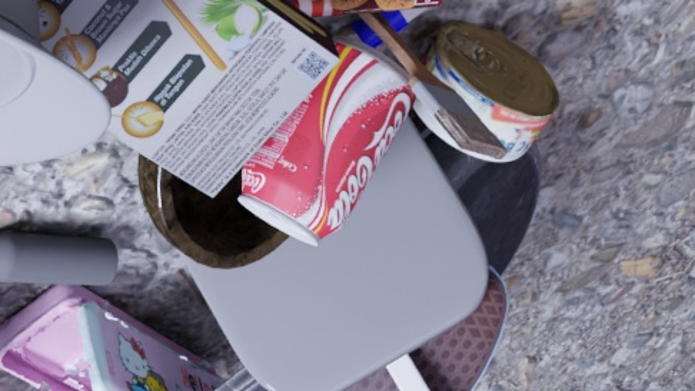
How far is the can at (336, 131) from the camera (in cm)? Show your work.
Edge pixels: (382, 59), (271, 226)
True size ≈ 11.1 cm
Apparent size = √((382 - 271)² + (226 - 59)²) = 201 px
Focal length ≈ 1310 px
Distance from the camera = focal length × true size / apparent size = 1310 × 11.1 / 201 = 72.3 cm
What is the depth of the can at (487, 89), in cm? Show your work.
Edge pixels: (439, 26), (532, 145)
True size ≈ 9.2 cm
Apparent size = √((532 - 439)² + (145 - 26)²) = 151 px
Distance from the camera = focal length × true size / apparent size = 1310 × 9.2 / 151 = 79.8 cm
